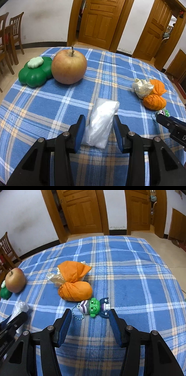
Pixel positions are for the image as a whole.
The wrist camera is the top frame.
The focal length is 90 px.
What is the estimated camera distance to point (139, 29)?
113.5 cm

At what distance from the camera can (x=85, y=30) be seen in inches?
62.61

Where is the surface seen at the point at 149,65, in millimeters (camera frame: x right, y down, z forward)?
(233, -116, 297)

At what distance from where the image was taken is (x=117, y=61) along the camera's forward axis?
268mm

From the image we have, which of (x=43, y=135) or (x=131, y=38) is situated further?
(x=131, y=38)

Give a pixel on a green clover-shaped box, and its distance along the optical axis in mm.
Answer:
(35,71), 144 mm

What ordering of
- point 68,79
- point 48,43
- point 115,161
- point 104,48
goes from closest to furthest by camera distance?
point 115,161
point 68,79
point 48,43
point 104,48

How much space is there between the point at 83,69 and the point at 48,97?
3.16 inches

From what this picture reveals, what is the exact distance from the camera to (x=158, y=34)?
134.8 cm

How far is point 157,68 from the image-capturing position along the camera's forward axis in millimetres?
1778

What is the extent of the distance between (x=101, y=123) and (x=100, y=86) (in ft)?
0.304

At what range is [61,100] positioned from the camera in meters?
0.144

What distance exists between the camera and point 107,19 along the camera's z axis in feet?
4.157

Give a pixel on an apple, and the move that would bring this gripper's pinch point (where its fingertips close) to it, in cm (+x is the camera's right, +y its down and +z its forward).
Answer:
[69, 66], offset (-4.9, -8.0, 0.4)

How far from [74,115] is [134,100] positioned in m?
0.125

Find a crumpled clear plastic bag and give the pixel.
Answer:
[101,125]

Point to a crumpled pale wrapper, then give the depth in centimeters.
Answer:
[142,87], 15.4 centimeters

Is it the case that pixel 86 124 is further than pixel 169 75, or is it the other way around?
pixel 169 75

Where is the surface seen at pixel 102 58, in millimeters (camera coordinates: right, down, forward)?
(28, -107, 260)

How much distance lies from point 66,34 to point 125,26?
1091 millimetres

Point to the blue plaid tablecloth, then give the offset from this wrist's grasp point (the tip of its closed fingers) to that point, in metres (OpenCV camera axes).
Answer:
(43,108), offset (-0.091, -0.012, -0.003)

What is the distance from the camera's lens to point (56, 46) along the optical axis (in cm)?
149.9
